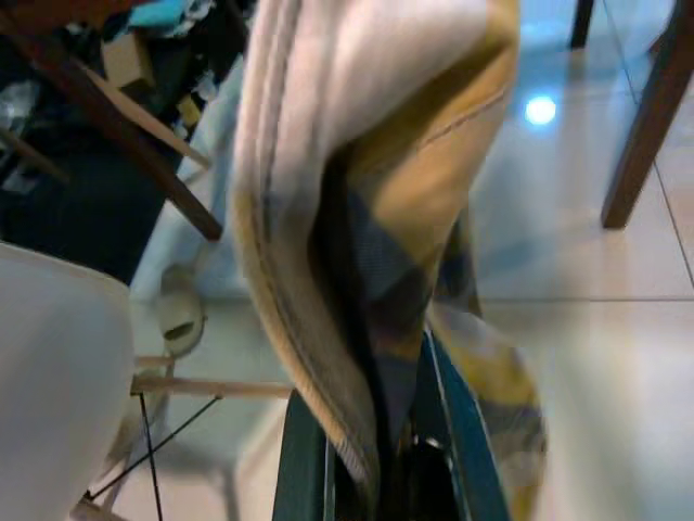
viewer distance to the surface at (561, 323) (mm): 877
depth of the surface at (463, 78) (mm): 60
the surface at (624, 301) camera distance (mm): 870
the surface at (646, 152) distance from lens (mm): 743
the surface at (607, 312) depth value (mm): 868
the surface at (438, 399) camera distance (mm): 69
